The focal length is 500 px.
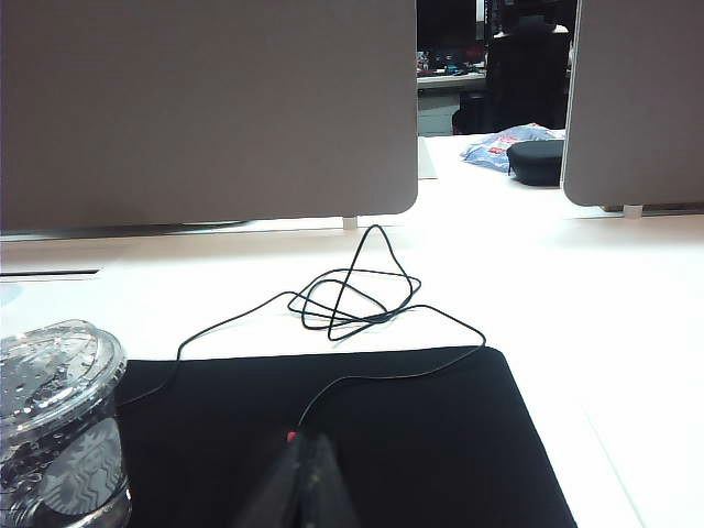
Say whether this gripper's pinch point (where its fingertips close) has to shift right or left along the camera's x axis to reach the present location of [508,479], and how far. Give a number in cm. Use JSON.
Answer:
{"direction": "right", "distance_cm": 10.0}

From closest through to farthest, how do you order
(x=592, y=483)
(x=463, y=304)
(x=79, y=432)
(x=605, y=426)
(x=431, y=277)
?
(x=79, y=432)
(x=592, y=483)
(x=605, y=426)
(x=463, y=304)
(x=431, y=277)

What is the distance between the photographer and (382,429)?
1.150 feet

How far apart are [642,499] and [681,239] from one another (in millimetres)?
459

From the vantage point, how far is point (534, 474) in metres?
0.308

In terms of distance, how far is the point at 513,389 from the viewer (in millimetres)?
382

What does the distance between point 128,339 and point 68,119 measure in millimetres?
384

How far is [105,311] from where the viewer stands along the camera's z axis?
55.3cm

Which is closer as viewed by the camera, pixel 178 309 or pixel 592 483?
pixel 592 483

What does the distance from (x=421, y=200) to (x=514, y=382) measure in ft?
1.684

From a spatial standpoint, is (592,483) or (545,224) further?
(545,224)

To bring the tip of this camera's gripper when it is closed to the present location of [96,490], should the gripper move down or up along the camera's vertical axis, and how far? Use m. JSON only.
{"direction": "down", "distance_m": 0.082}

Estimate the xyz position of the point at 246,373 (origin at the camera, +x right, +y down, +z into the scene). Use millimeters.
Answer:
(-94, 93, 421)

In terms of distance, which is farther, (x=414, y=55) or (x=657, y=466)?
(x=414, y=55)

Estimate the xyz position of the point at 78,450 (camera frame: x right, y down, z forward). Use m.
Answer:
(-0.137, 0.092, 0.245)

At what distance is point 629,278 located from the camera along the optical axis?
547 millimetres

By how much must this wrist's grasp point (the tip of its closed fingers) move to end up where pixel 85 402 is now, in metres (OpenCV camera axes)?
(-0.119, 0.028, 0.139)

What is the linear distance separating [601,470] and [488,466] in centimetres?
6.8

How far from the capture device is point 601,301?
19.85 inches

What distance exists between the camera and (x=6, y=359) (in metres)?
0.256

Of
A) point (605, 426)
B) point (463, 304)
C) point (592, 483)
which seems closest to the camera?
point (592, 483)

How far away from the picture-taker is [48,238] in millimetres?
798

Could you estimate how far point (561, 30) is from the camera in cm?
292.3

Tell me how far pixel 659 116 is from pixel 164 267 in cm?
67.8

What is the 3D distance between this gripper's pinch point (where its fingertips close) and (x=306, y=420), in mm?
280

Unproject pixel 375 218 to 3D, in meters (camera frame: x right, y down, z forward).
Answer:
(0.027, -0.070, 0.790)

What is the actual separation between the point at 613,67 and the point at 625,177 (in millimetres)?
151
